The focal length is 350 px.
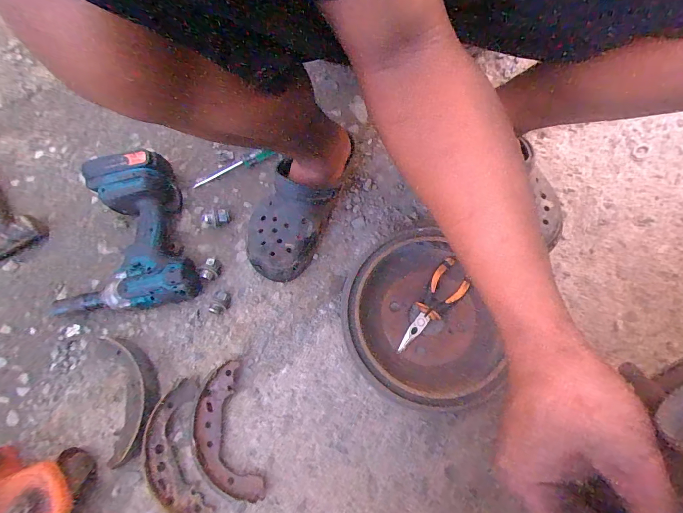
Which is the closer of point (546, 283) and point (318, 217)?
point (546, 283)

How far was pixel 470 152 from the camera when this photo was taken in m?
0.239

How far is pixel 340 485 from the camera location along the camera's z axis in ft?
1.523

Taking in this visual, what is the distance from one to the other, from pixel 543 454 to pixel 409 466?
34.2 cm

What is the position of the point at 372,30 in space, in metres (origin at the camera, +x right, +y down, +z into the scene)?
(0.020, -0.146, 0.228)

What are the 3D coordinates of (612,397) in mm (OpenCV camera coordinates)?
(134, 70, 174)

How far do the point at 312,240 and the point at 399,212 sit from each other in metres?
0.154

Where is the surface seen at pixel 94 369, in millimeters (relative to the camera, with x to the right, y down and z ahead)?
(-358, 163, 512)

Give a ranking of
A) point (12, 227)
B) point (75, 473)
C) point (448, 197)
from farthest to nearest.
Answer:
point (12, 227) > point (75, 473) > point (448, 197)

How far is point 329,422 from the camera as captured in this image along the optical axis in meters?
0.483

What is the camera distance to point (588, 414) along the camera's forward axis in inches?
6.79

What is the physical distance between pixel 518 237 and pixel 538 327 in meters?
0.057

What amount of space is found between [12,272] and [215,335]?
336 mm

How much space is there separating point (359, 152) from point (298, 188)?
0.143 m

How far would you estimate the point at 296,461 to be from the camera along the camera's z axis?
471mm

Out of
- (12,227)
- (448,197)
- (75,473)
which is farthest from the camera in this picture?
(12,227)

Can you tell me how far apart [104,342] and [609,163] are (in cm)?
83.3

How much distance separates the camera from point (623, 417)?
16.9 centimetres

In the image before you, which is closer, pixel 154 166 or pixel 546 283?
pixel 546 283

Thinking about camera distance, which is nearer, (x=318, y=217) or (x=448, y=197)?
(x=448, y=197)

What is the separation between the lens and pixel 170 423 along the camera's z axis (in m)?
0.473

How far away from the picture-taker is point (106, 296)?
0.507 metres

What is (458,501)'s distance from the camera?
45.8 cm
